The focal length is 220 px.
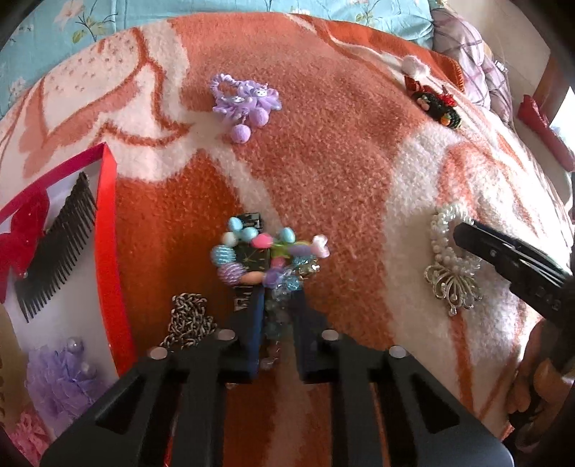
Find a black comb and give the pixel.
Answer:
(54, 248)

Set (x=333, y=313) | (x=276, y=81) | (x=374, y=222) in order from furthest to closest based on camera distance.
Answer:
(x=276, y=81) → (x=374, y=222) → (x=333, y=313)

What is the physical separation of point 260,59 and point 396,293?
30.0 cm

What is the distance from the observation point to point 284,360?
10.8 centimetres

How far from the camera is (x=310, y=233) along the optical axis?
14.0cm

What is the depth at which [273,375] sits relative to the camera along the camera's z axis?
0.345 feet

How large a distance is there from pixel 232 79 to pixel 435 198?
229 mm

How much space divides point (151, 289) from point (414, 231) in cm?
18.6

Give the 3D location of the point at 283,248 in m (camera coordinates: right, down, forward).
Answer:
(0.004, 0.008, 0.126)

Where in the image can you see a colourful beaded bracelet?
(273, 252)

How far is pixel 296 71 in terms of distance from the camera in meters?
0.21

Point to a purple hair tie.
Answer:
(244, 101)

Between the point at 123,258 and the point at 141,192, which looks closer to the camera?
the point at 123,258

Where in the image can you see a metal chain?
(191, 320)

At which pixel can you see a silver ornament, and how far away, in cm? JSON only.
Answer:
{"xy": [453, 287], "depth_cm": 11.0}

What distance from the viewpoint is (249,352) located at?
7.3 centimetres

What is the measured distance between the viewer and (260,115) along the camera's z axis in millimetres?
170

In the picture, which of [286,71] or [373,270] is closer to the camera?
[373,270]

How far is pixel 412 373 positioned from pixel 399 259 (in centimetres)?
8.8

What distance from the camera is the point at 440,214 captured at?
0.426 ft

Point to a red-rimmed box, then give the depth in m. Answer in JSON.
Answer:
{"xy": [108, 230], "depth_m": 0.113}

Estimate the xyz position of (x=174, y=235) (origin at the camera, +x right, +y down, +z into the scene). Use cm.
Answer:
(-7.3, 0.0, 14.7)

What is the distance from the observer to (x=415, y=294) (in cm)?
11.4
